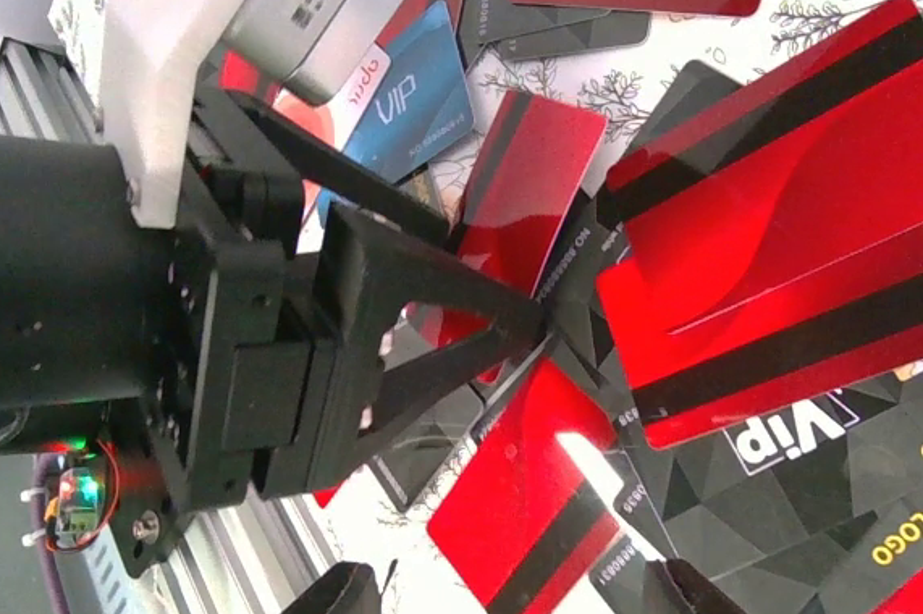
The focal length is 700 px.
Which half of the frame is the better place to drop a tool that must not touch the black Vip card near x=619, y=29, right or left? Answer: left
Suppose the image is a map with north at the top. Is the glossy red card near x=842, y=151 north of the black Vip card near x=619, y=29? Answer: no
To pass between the glossy red card near x=842, y=151 and the black Vip card near x=619, y=29 without going around either, which side of the glossy red card near x=842, y=151 should the fingers skim past, left or right? Answer: left
